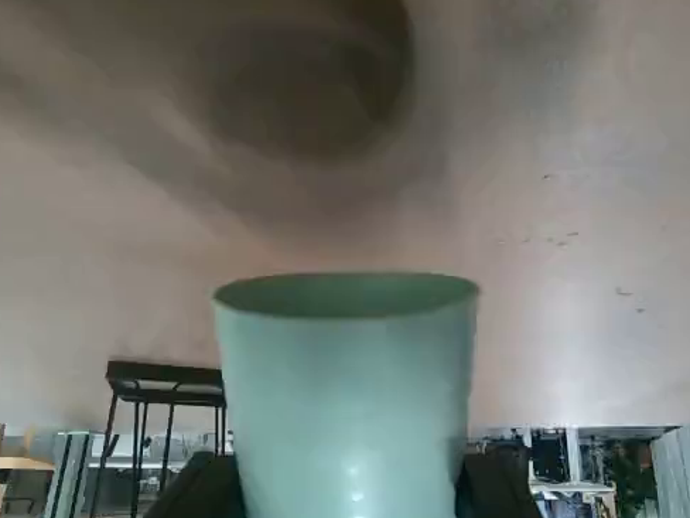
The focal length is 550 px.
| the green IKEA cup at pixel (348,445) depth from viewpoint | 4.1 inches |
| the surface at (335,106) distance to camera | 5.9 inches |
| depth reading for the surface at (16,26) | 5.2 inches |
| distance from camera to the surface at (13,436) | 108.9 inches |
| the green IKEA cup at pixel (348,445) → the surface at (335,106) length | 3.5 inches |
